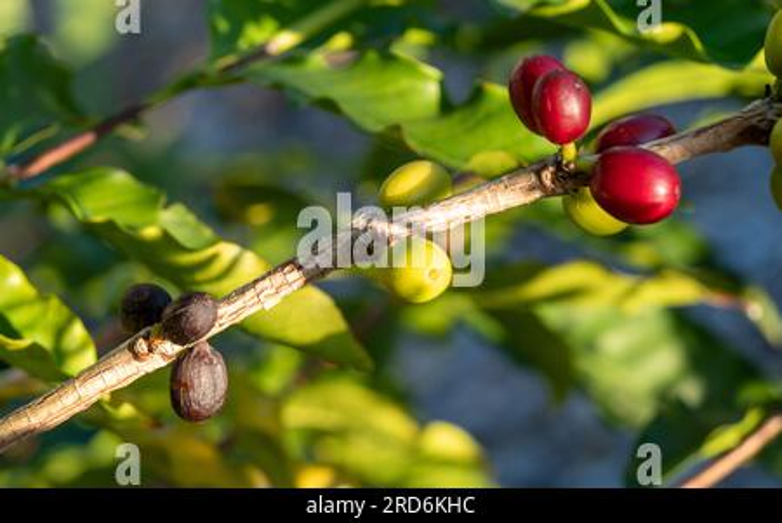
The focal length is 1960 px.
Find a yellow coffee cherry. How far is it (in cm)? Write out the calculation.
Location: (419, 271)
Edges: (386, 287), (449, 258)
Span in pixels = sqrt((449 - 386)^2 + (287 - 258)^2) = 69 px
Real span: about 1.2 cm
Depth = focal length * real span / span in pixels = 1960 * 1.2 / 69 = 34.1 cm
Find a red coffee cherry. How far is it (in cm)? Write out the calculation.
Location: (635, 185)
Edges: (595, 171), (678, 200)
Span in pixels = sqrt((678 - 595)^2 + (200 - 171)^2) = 88 px
Real span: about 1.5 cm
Depth = focal length * real span / span in pixels = 1960 * 1.5 / 88 = 33.4 cm
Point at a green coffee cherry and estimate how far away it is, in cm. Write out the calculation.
Location: (416, 185)
Edges: (379, 195), (449, 176)
Span in pixels = sqrt((449 - 379)^2 + (195 - 176)^2) = 73 px
Real span: about 1.3 cm
Depth = focal length * real span / span in pixels = 1960 * 1.3 / 73 = 34.9 cm
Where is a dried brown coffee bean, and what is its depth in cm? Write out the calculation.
Location: (198, 383)
Edges: (192, 421), (205, 343)
Span in pixels = sqrt((205 - 192)^2 + (421 - 343)^2) = 79 px
Real span: about 1.4 cm
Depth = focal length * real span / span in pixels = 1960 * 1.4 / 79 = 34.7 cm
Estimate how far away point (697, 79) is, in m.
0.494
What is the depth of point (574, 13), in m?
0.433
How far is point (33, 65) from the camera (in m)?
0.508
